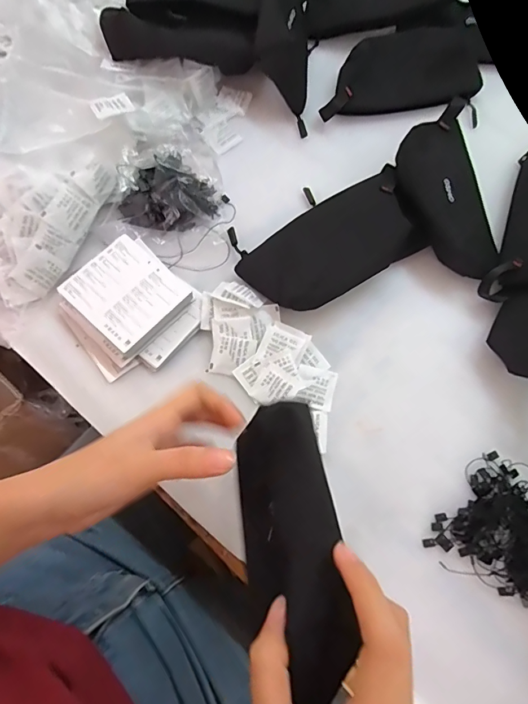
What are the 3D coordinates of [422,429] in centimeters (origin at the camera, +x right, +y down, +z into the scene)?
(15.6, 7.6, 42.3)

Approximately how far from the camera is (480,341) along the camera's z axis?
0.455 metres

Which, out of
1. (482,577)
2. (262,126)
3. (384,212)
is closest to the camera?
(482,577)

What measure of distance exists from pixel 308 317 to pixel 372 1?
1.574 ft

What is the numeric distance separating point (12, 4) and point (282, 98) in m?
0.348

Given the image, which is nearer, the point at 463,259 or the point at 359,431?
the point at 359,431

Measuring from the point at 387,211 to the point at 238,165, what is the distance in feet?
0.638

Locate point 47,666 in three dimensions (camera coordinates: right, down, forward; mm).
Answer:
(-133, 194, 265)

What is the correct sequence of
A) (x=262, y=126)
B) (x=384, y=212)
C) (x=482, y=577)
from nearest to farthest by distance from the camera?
(x=482, y=577)
(x=384, y=212)
(x=262, y=126)

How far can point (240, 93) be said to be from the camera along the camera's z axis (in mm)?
565

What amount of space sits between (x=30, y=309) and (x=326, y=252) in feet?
1.026

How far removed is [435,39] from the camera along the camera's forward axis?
551 millimetres

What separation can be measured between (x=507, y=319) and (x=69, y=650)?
1.537ft

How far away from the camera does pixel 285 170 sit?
523mm

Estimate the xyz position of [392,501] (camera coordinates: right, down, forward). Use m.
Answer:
(0.118, 0.137, 0.396)

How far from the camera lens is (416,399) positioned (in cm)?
43.6

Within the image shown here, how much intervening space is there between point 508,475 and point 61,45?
0.684 metres

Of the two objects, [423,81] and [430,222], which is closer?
[430,222]

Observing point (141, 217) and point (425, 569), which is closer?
point (425, 569)

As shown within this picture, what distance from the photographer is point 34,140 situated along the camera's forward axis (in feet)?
1.397

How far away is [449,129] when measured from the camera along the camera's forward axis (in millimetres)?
501

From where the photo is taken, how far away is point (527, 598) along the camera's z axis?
0.370m

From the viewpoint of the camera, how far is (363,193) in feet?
1.570
